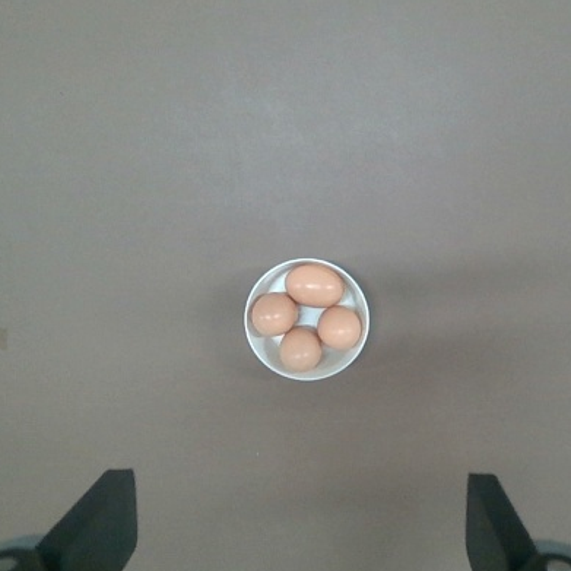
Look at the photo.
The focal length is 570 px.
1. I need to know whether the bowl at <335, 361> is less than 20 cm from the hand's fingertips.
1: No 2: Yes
1
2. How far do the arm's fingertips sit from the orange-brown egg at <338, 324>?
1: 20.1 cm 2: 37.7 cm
2
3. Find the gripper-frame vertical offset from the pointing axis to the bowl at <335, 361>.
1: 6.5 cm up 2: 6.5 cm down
2
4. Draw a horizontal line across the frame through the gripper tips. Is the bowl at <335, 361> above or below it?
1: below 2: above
2
